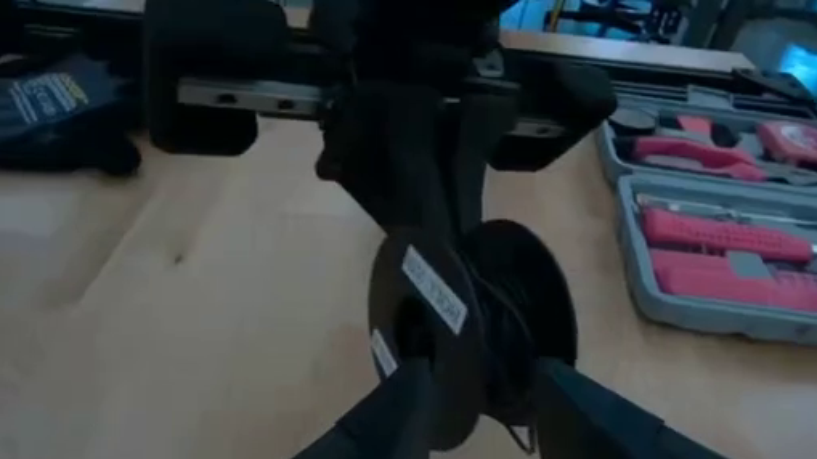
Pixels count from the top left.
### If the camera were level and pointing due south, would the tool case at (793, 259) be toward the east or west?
west

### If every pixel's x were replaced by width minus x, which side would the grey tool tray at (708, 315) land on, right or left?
left

